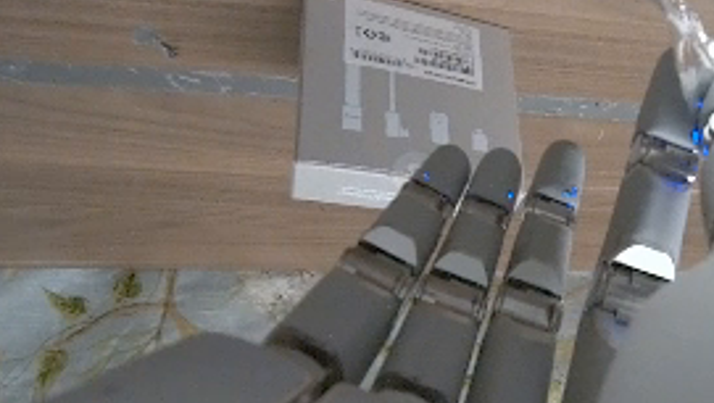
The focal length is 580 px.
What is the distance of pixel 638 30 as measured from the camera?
1.064ft

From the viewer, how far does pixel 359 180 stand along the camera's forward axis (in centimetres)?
28.4

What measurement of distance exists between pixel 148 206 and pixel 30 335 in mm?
181

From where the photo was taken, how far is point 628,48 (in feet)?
1.106

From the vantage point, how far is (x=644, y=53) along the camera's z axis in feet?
1.112

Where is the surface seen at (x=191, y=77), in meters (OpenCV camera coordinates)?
(-0.087, -0.063, 0.400)

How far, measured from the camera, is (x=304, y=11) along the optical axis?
0.319m

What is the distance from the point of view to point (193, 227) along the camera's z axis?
56.0 cm

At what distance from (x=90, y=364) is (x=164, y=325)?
6.3 centimetres

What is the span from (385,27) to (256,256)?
1.065 feet

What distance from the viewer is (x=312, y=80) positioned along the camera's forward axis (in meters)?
0.298

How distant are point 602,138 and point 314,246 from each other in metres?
0.282

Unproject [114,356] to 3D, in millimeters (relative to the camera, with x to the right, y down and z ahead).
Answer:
(-201, 132, 599)

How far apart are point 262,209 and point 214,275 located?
0.130 m

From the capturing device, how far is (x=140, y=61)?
39.3cm

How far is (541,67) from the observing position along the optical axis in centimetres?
35.9

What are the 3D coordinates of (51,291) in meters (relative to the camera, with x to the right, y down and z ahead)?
(-0.258, 0.081, 0.635)

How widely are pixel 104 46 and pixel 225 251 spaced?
0.238 metres
